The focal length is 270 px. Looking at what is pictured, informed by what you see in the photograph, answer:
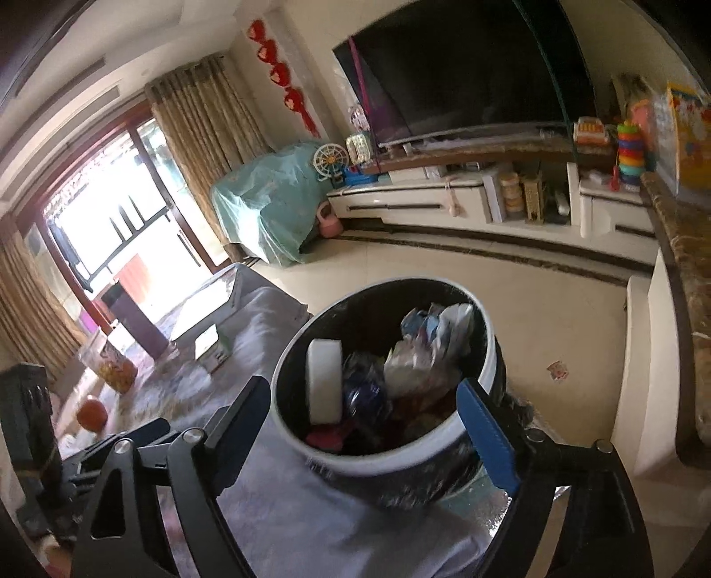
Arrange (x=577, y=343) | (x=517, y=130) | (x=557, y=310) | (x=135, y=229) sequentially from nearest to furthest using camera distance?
(x=577, y=343) < (x=557, y=310) < (x=517, y=130) < (x=135, y=229)

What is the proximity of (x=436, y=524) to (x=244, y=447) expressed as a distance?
0.16m

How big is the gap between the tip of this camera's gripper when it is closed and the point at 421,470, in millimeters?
78

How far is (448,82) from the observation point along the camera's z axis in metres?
0.83

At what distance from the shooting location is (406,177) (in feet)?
3.99

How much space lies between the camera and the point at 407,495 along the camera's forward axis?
15.1 centimetres

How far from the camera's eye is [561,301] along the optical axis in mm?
709

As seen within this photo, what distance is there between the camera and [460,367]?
0.22 metres

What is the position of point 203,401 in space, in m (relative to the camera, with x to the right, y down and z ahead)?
(-0.197, 0.118, 0.287)

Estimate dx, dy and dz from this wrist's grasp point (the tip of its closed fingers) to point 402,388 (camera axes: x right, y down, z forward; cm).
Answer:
(3.2, 3.0, 8.6)

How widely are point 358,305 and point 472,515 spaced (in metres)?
0.23

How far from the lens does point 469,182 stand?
0.96 metres

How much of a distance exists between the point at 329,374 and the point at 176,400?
0.26 metres

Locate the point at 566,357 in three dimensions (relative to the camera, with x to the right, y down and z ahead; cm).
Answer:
(54.6, 13.5, 57.5)

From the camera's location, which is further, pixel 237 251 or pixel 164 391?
pixel 237 251

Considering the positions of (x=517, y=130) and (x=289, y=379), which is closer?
(x=289, y=379)

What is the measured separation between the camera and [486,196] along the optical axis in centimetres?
95.9

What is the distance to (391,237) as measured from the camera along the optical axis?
150.5 cm

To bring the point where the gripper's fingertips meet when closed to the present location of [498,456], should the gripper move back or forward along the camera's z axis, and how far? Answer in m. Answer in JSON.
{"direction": "back", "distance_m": 0.061}

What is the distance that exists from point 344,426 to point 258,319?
9.07 inches

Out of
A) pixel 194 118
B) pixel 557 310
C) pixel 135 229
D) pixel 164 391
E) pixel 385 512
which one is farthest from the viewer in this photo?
pixel 135 229

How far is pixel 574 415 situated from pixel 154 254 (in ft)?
13.04

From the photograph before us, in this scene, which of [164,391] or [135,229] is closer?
[164,391]

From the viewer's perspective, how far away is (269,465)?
0.19m

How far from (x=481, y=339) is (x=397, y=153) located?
1336 millimetres

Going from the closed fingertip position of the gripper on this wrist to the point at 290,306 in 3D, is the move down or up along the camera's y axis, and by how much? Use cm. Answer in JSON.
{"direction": "up", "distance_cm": 3.7}

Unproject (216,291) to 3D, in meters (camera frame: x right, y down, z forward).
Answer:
(-0.288, -0.029, 0.491)
